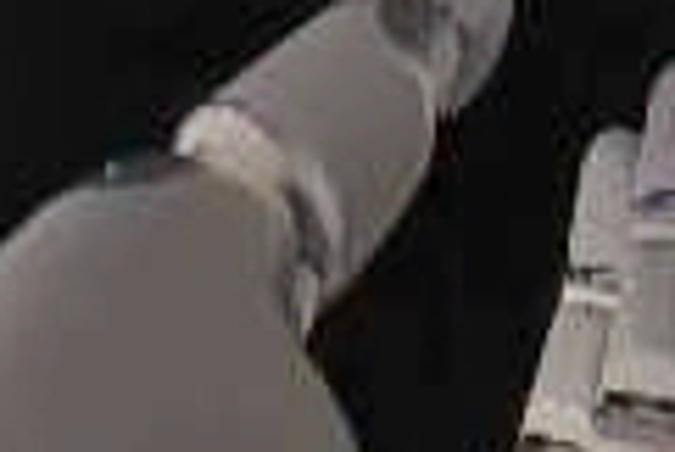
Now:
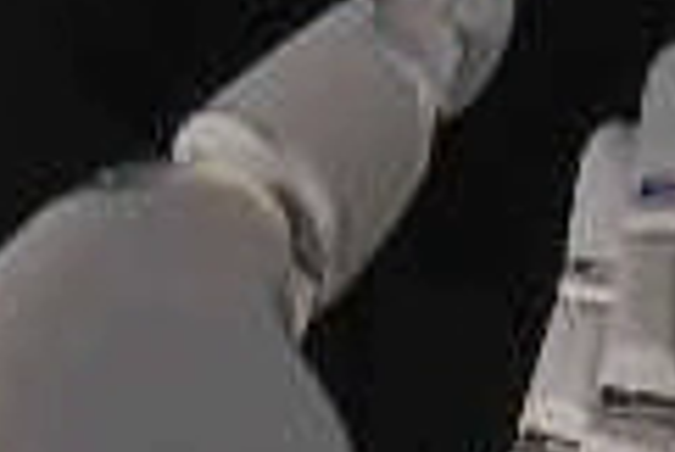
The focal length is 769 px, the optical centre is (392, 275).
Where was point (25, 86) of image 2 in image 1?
[93, 98]
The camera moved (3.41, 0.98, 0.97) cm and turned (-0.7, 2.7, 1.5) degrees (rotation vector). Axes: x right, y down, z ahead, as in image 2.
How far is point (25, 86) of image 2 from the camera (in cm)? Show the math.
In image 1: (93, 98)
Lens distortion: too large to triangulate
Depth by eye ≈ 84.5 cm
